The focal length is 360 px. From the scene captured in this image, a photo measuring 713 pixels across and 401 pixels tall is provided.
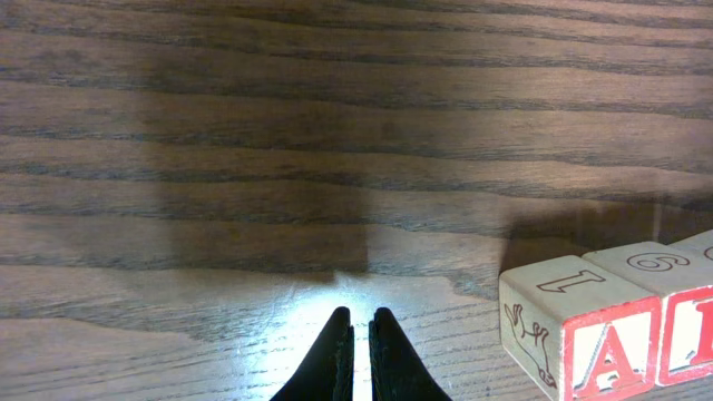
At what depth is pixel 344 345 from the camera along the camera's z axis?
8.0 centimetres

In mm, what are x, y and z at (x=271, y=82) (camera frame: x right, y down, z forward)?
(-23, -30, 93)

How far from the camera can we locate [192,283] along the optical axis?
10.1 centimetres

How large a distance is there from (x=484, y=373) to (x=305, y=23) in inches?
4.94

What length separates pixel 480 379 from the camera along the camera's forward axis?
0.127m

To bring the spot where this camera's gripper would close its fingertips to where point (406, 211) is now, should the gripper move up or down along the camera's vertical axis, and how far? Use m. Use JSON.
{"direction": "up", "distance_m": 0.031}

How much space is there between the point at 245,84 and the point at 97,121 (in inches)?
1.45

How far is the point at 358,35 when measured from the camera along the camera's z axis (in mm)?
95

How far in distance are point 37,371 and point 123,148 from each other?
6.7 centimetres

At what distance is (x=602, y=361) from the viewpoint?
0.095 meters

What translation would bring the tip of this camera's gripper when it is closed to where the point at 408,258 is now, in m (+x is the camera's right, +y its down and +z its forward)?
(0.016, -0.016, 0.016)

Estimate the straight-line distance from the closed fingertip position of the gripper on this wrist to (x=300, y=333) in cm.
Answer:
2.4

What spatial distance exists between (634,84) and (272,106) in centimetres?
11.1

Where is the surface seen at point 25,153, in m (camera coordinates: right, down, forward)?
(-0.081, -0.011, 0.086)

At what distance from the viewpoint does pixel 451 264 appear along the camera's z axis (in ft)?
0.376

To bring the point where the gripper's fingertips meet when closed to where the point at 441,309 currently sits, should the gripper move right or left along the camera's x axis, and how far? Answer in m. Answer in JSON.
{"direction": "right", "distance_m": 0.028}

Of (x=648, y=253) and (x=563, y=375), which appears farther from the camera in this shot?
(x=648, y=253)

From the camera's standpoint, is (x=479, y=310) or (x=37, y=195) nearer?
(x=37, y=195)

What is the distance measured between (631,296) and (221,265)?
11.1 centimetres

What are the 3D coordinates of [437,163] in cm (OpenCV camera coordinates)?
(2.3, -1.1, 10.6)

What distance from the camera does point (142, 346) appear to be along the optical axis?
0.102m

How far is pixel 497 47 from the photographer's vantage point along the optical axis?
0.335 feet

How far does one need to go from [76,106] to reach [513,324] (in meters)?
0.136

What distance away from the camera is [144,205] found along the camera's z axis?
0.308ft

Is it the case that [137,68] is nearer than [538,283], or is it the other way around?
[137,68]
